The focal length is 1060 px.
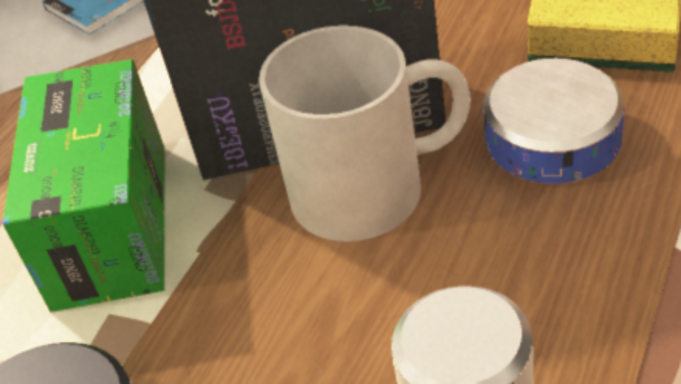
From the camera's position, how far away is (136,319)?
603 mm

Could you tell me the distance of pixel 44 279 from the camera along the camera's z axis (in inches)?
23.47

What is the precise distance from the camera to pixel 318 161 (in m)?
0.58

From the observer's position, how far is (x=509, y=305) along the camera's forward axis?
400 mm

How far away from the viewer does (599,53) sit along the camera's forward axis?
68.8 cm

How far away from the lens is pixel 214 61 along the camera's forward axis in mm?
612

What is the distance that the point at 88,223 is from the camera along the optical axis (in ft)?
1.87

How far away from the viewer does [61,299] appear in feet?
2.00
